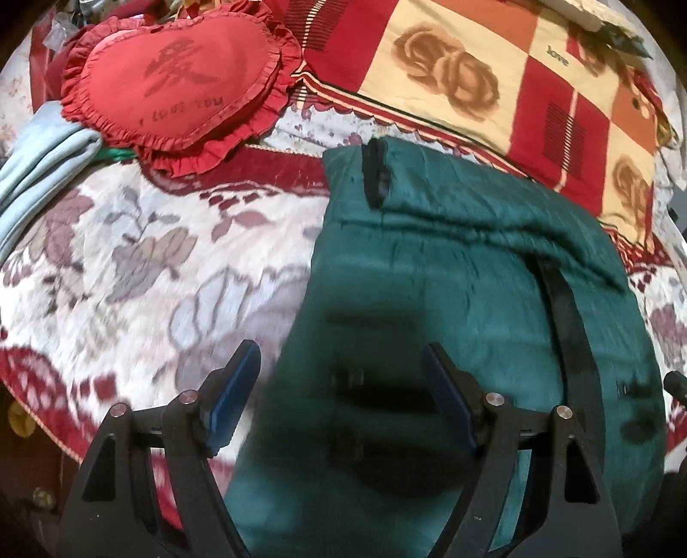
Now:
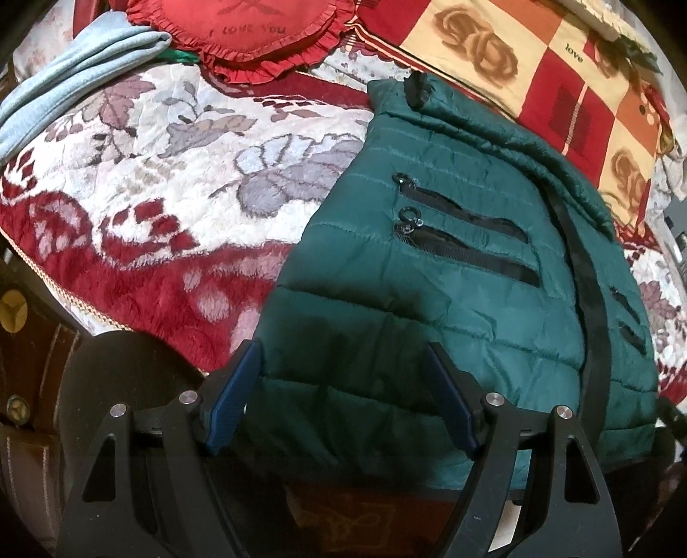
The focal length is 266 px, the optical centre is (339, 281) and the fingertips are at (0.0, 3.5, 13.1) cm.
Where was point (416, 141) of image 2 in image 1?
[375, 271]
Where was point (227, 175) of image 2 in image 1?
[164, 349]
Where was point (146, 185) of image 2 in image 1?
[98, 350]
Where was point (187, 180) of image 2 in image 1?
[131, 352]
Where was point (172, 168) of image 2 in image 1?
[117, 328]
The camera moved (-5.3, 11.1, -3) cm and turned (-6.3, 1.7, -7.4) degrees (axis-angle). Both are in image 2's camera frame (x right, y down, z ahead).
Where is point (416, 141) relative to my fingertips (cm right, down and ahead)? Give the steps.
In image 1: (375, 271)
Lens distortion: too large to triangulate
Depth by eye: about 21.7 cm
Right of the camera: about 7.2 cm
Down from the camera: about -13.1 cm
Offset = (right, down, depth) - fingertips = (7.2, -13.1, 21.7) - (0.0, 3.5, 13.1) = (7.2, -16.6, 8.6) cm
Is that point where the fingertips would close? no
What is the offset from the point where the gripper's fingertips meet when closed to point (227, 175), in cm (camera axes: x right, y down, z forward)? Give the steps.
In image 1: (164, 349)
Lens distortion: too large to triangulate
Depth by eye: about 20.6 cm
Right of the camera: about -9.9 cm
Down from the camera: about -9.4 cm
Offset = (right, down, depth) - fingertips = (-9.9, -9.4, 20.6) - (0.0, 3.5, 13.1) = (-9.9, -12.9, 7.5) cm
Is that point where the fingertips would close? no
